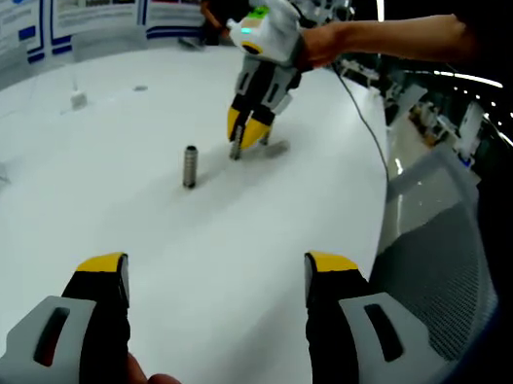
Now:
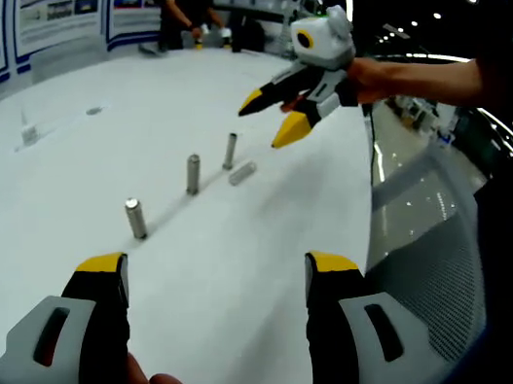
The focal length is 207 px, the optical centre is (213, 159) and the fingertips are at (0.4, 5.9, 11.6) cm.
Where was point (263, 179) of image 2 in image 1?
[276, 170]
